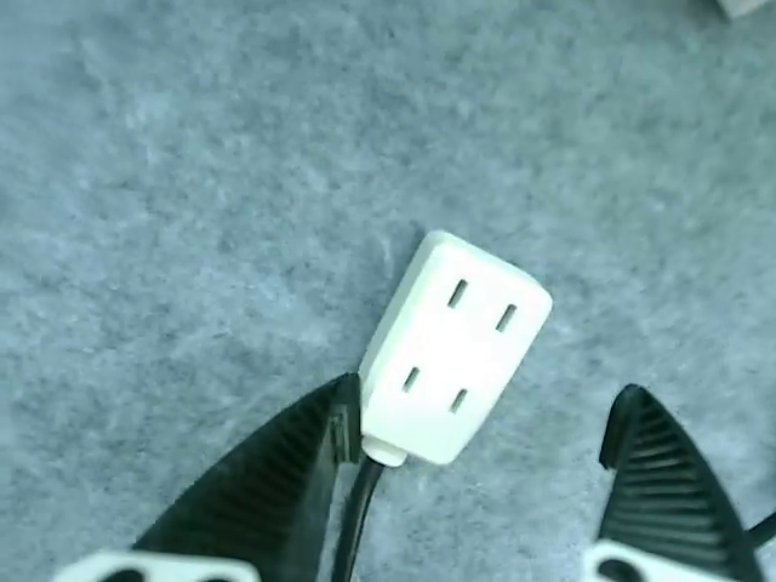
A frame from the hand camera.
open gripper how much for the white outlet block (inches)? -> My estimate is 1.3 in.
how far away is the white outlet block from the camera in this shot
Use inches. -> About 4.7 in.
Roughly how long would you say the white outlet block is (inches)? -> Around 2.3 in, longest side.
